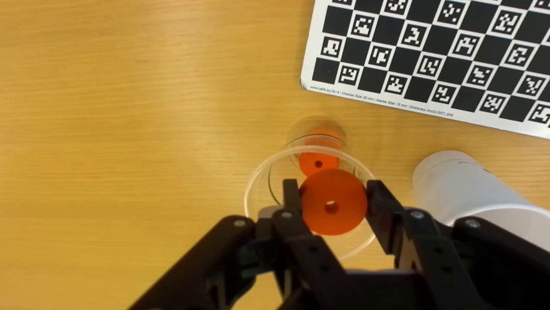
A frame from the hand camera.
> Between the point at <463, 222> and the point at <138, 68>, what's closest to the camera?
point at <463, 222>
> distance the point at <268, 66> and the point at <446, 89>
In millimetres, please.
151
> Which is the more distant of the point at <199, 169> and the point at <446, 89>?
point at <199, 169>
